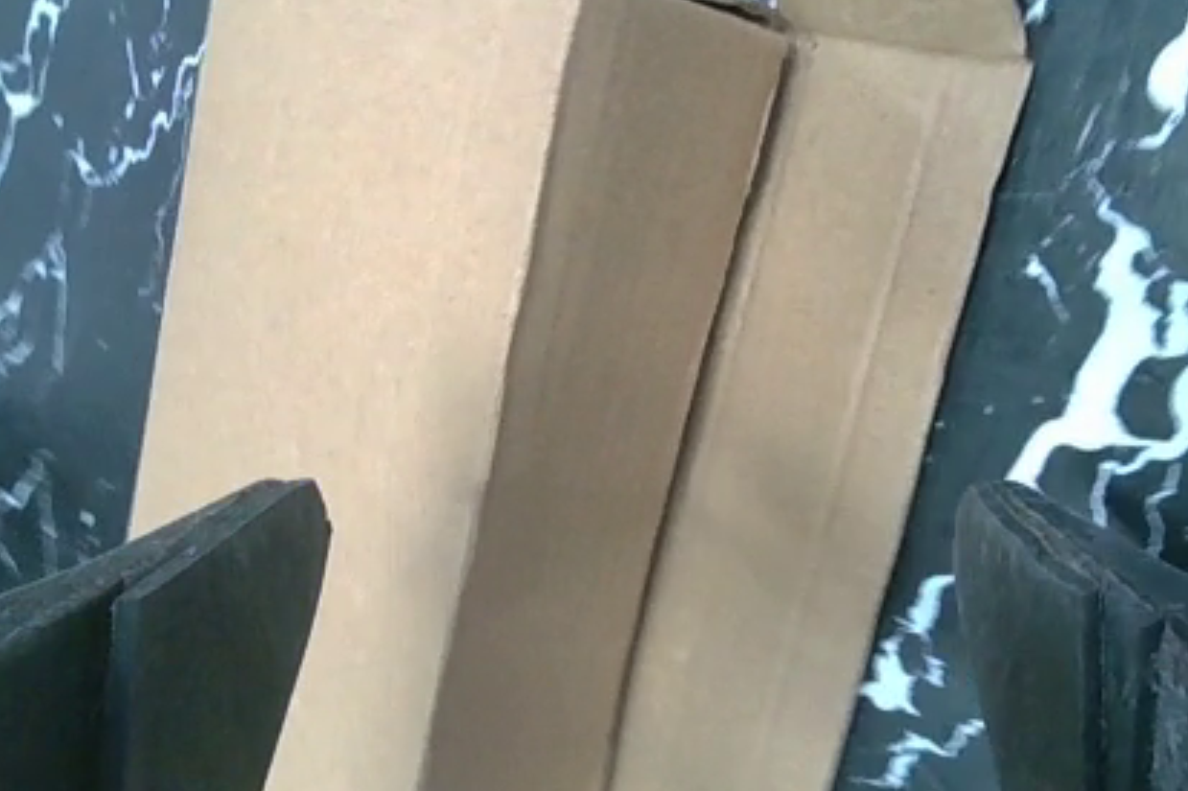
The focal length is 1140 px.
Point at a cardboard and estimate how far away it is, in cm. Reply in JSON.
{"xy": [470, 165], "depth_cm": 16.7}
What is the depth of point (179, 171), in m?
0.303
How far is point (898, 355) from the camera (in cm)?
19.1
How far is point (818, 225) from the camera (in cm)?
19.8
